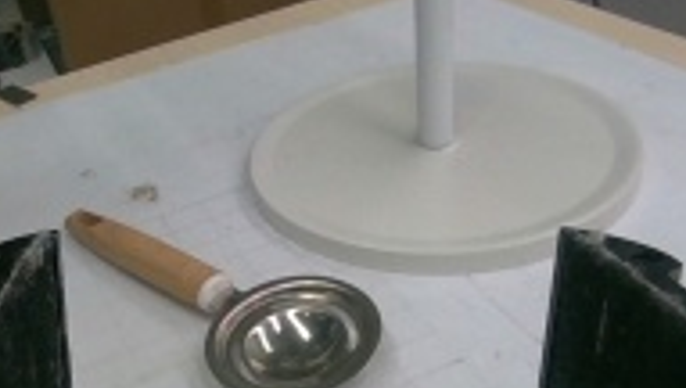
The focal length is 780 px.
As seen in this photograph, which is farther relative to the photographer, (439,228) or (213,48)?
(213,48)

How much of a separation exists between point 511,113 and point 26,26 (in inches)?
83.19

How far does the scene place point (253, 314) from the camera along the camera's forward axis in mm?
331

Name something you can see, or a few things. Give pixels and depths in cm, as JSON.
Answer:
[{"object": "wooden handle", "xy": [149, 260], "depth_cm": 36.1}]

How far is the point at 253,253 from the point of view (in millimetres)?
389

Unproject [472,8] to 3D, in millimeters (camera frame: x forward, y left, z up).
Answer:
(651, -98, 145)

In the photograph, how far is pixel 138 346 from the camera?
0.34 metres

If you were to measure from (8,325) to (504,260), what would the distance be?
30.1 cm

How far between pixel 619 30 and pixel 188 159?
334 millimetres

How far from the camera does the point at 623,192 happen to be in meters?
0.39

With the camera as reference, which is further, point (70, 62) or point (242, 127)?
point (70, 62)

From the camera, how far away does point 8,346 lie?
0.08m

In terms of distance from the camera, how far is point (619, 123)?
44.6 centimetres

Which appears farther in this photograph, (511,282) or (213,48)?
(213,48)

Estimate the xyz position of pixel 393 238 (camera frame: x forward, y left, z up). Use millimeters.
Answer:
(372, -22, -21)

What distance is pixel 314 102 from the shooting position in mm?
504

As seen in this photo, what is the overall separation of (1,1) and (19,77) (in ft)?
1.48

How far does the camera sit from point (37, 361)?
0.09 meters
